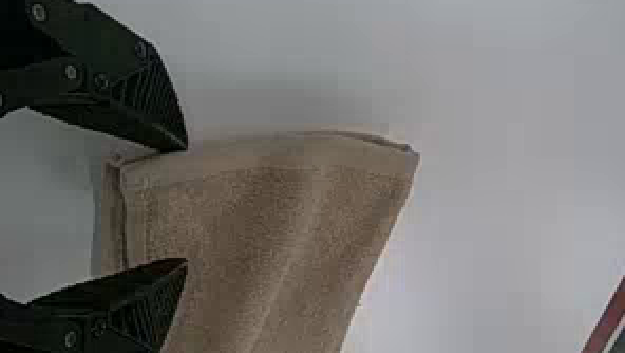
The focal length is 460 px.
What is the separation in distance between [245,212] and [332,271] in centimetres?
7.8

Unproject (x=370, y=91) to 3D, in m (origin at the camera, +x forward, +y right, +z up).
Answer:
(0.274, 0.035, 0.050)

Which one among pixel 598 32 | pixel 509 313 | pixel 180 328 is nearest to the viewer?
pixel 180 328

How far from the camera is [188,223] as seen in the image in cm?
25.8

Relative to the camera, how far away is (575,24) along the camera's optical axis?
31.2 centimetres

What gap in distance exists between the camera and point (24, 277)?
24.1cm

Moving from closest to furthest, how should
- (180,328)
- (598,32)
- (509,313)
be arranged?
(180,328) < (598,32) < (509,313)

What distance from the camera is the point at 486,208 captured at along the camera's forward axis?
0.360 m

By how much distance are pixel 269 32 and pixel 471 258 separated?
0.841ft

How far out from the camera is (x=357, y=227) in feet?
0.973

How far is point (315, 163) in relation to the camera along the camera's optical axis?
26.1 centimetres

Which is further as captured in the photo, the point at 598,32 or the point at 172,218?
the point at 598,32

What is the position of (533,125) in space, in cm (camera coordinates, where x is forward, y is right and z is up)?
(34.0, 16.9, 3.9)

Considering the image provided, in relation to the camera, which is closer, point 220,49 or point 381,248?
point 220,49

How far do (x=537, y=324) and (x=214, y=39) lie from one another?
1.451ft

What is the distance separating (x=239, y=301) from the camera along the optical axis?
274 mm

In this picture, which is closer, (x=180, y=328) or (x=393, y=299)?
(x=180, y=328)

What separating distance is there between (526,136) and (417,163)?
112 mm

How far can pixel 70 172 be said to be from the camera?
0.231 m

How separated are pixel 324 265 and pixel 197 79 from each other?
142mm

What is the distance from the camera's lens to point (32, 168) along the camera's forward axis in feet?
0.734

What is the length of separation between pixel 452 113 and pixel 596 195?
0.216m

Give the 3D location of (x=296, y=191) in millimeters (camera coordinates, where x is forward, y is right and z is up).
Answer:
(262, -8, -9)
